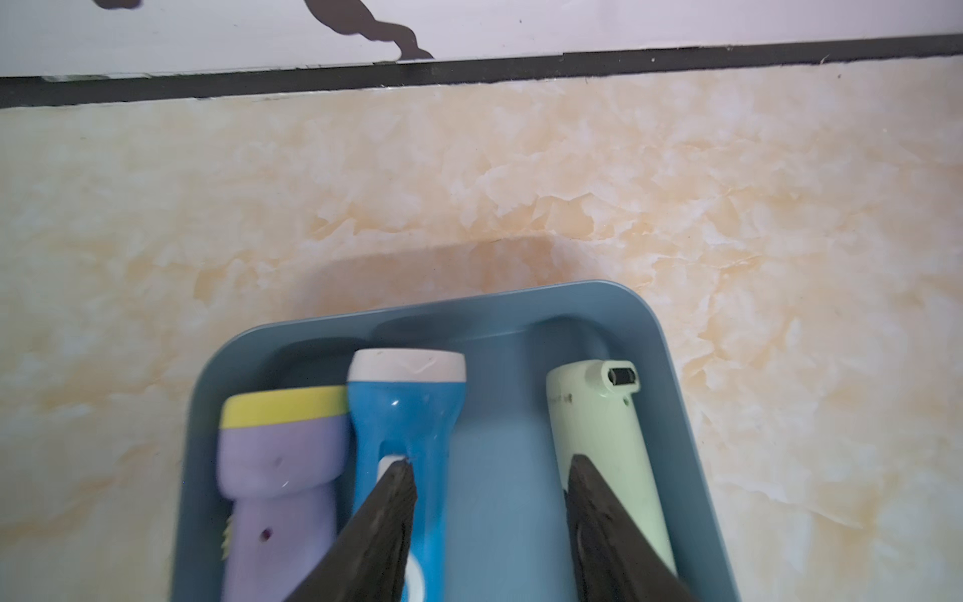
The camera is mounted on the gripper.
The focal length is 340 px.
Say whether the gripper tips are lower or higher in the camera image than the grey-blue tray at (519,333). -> lower
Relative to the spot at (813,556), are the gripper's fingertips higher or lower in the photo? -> higher
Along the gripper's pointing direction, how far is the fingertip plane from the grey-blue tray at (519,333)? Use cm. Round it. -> 8 cm
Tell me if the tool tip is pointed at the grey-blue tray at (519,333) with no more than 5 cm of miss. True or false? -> true
